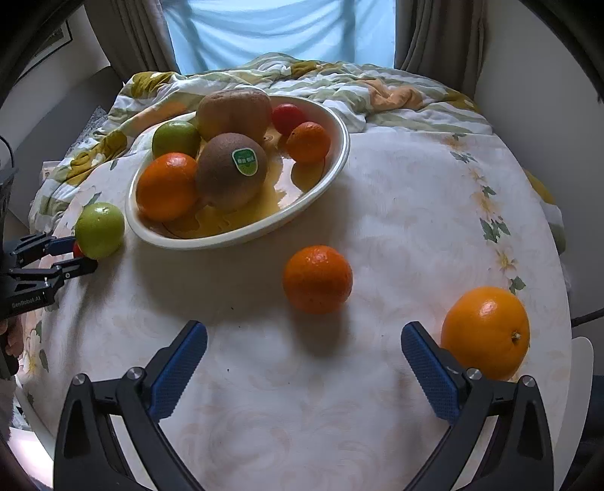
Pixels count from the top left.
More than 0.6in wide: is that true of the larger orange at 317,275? yep
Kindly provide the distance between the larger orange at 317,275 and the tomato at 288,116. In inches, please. 6.4in
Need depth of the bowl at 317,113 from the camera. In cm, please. 19.0cm
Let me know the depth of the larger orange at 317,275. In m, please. 0.113m
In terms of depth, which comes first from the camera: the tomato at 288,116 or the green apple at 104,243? the green apple
